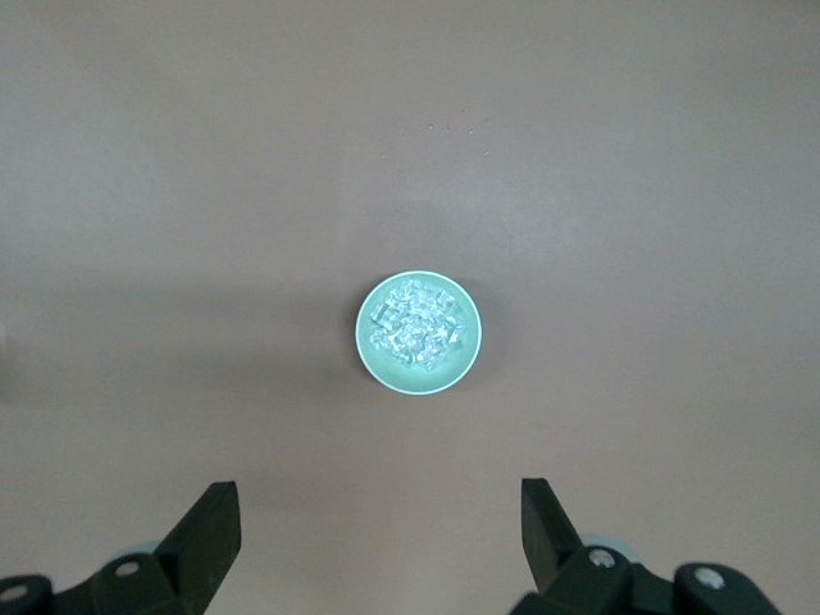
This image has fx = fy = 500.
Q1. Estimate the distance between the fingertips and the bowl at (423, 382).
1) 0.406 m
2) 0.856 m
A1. 1

